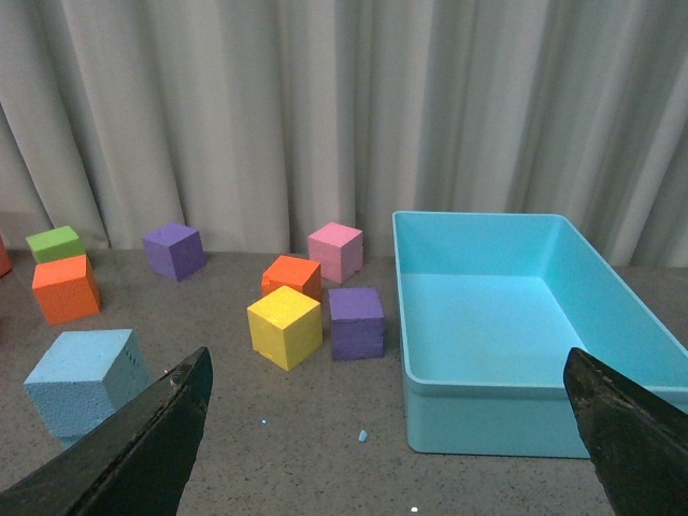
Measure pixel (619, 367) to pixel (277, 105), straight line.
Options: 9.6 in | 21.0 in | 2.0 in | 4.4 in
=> 21.0 in
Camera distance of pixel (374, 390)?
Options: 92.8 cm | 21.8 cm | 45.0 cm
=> 45.0 cm
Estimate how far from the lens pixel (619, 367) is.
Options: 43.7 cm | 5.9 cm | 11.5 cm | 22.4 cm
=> 43.7 cm
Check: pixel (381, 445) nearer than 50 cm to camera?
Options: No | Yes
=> Yes
